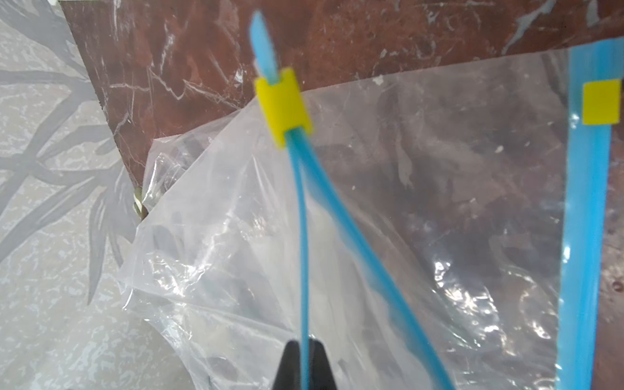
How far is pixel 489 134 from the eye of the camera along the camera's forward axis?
0.142 metres

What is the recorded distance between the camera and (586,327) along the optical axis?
14.4cm

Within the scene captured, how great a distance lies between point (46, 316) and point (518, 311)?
593 millimetres

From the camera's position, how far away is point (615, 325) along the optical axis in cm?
13.7

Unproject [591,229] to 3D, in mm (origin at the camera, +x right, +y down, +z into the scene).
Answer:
(110, 12, 130)

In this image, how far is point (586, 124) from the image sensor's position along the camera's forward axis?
4.68 inches

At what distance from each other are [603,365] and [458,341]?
61 mm

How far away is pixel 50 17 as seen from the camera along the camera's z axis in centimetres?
51.7

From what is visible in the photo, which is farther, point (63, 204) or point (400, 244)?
point (63, 204)

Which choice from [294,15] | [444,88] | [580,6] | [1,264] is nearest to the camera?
[580,6]

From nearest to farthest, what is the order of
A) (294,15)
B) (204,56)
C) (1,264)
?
1. (294,15)
2. (204,56)
3. (1,264)

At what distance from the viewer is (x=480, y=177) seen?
0.494 ft

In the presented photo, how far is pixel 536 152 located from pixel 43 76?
0.674 meters

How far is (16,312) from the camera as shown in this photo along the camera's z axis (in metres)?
0.449

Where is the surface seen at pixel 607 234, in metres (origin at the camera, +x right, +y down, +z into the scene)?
(0.113, 0.014, 0.128)

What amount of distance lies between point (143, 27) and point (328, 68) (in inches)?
9.99

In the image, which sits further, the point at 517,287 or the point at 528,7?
the point at 517,287

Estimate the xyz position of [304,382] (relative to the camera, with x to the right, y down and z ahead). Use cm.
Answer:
(-0.2, 4.2, 7.9)

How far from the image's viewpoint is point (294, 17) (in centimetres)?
18.9

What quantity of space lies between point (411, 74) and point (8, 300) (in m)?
0.593

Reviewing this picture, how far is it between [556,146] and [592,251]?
0.137 feet

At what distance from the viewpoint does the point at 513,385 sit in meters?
0.176

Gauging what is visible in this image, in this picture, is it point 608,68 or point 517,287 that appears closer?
point 608,68
